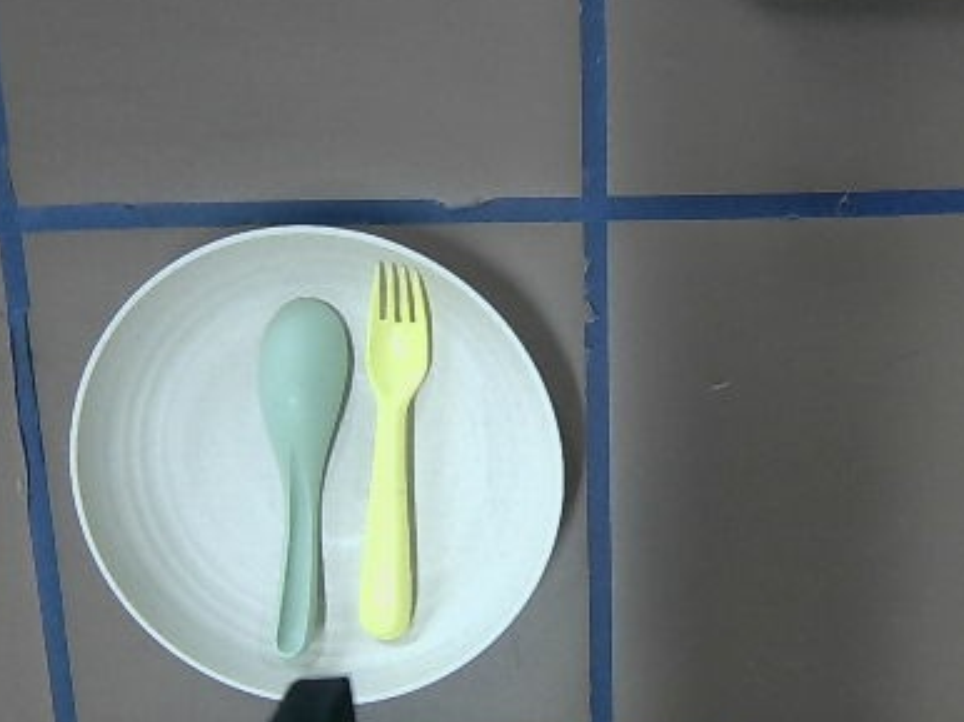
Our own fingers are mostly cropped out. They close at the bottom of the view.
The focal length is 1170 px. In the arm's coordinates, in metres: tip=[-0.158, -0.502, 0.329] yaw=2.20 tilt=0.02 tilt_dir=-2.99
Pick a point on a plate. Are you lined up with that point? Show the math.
Plate: at (178, 450)
Going straight down, the gripper lands at: (658, 362)
Offset right in the image ≈ -0.202 m
Offset up in the image ≈ -0.035 m
Image right, in the arm's axes = (cos(yaw), sin(yaw)) = (cos(2.20), sin(2.20)) = (-0.589, 0.808)
Image up, in the arm's axes = (-sin(yaw), cos(yaw)) = (-0.808, -0.589)
Move = offset right * image right + offset up * image up = -0.202 * (-0.589, 0.808) + (-0.035) * (-0.808, -0.589) = (0.147, -0.143) m
Target = tip + move = (-0.158, -0.502) + (0.147, -0.143) = (-0.011, -0.645) m
Distance to move = sqrt(0.147^2 + (-0.143)^2) = 0.205 m
Lined up (within 0.02 m)? 0.205 >= 0.02, so no
